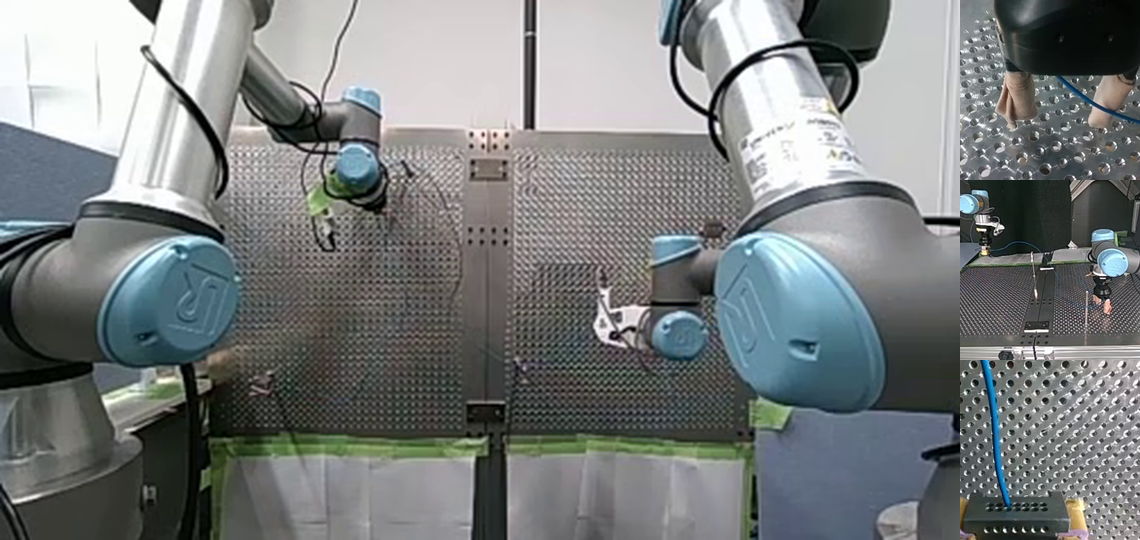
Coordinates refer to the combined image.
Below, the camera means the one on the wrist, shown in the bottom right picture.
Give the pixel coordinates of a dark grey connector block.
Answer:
[1015,516]

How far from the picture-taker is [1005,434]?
360 millimetres

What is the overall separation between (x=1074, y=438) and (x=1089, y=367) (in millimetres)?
85

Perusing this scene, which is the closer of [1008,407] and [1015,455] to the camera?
[1008,407]

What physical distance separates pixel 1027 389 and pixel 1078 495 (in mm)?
164

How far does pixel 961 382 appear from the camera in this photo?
0.328m

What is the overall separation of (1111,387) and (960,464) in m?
0.210

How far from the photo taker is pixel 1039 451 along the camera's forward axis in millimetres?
375

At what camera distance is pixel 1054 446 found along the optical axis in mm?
372

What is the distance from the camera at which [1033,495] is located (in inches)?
15.95

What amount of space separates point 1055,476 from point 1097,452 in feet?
0.203

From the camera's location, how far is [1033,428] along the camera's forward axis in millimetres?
359

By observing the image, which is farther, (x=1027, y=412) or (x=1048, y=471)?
(x=1048, y=471)

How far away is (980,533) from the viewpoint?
110mm

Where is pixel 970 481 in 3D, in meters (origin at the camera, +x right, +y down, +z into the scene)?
(-0.108, 0.042, 0.388)

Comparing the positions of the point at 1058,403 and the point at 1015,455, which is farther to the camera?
the point at 1015,455

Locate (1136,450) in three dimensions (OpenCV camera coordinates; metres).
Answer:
(0.107, 0.001, 0.383)

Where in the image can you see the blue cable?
(994,424)

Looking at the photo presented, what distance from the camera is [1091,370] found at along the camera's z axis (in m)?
0.334
